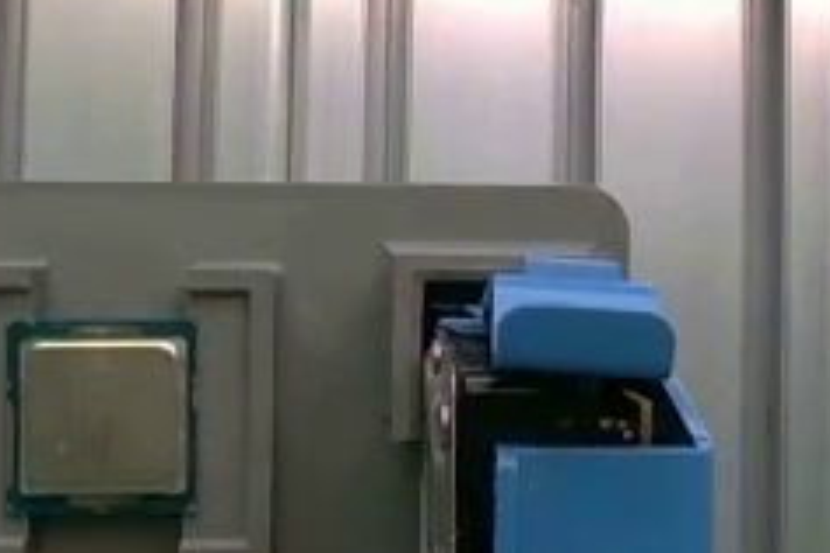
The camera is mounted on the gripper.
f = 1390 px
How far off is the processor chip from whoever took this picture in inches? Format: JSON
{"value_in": 10.4}
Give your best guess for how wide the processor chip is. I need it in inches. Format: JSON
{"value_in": 1.3}
